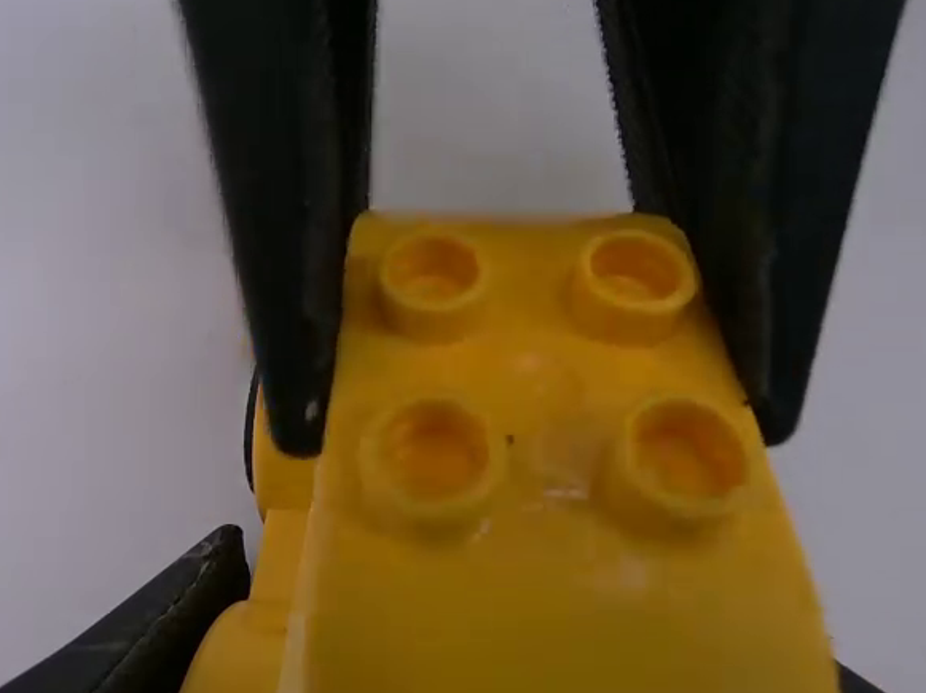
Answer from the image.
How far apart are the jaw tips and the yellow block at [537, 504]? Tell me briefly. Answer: Measured from the fingertips, the yellow block at [537, 504] is 2.2 inches away.
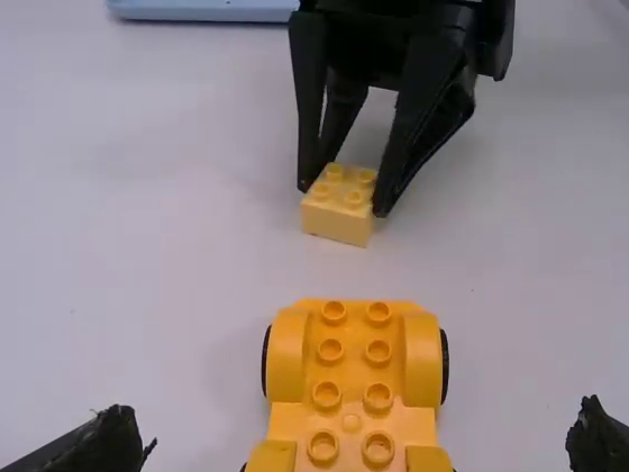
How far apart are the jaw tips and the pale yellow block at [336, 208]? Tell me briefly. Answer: Measured from the fingertips, the pale yellow block at [336, 208] is 4.9 inches away.
